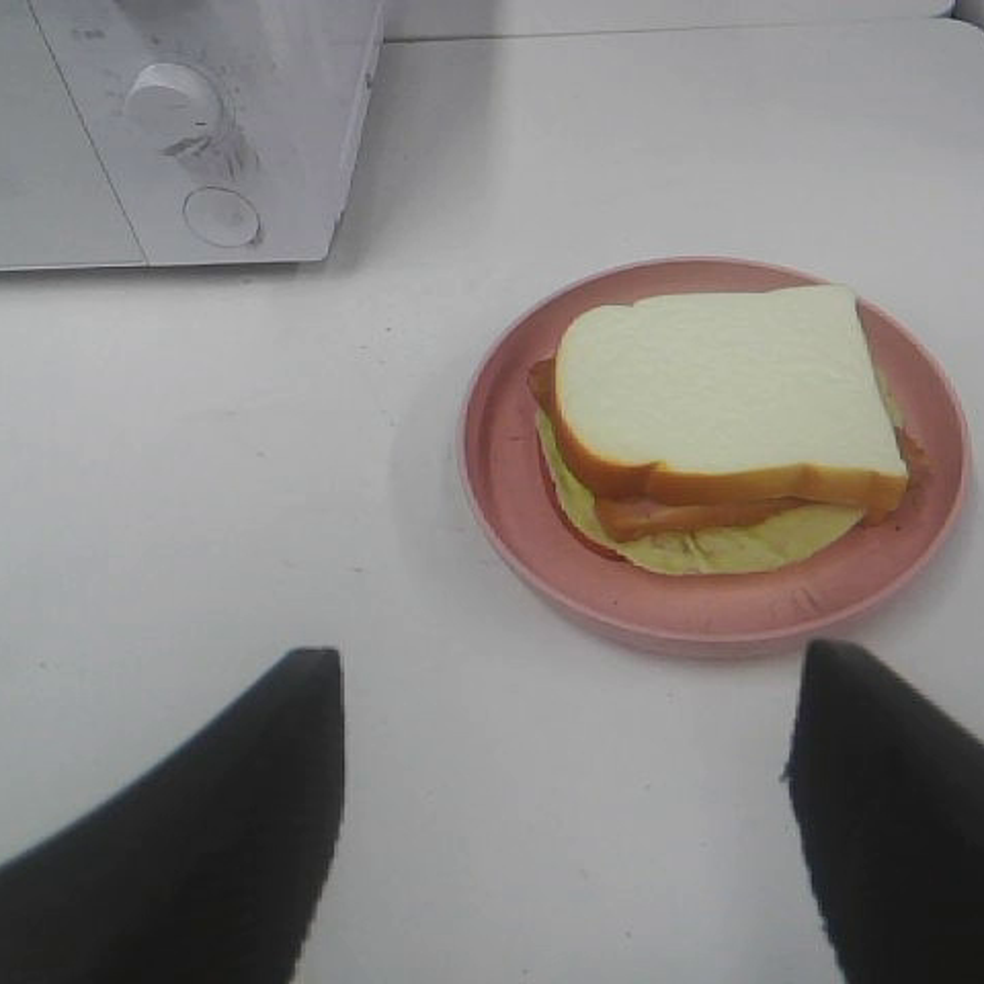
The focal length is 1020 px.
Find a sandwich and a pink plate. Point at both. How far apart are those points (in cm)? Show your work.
Sandwich: at (720, 439), depth ≈ 39.3 cm
Pink plate: at (712, 613), depth ≈ 39.6 cm
Offset across the image ≈ 6.7 cm
Depth offset = 39.6 - 39.3 = 0.3 cm
Total distance = √(offset across the image² + depth offset²) = √(6.7² + 0.3²) = 6.7 cm
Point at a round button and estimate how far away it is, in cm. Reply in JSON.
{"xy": [220, 216], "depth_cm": 50.1}
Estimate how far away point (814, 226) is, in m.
0.559
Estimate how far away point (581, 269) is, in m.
0.541
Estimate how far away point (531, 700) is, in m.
0.384
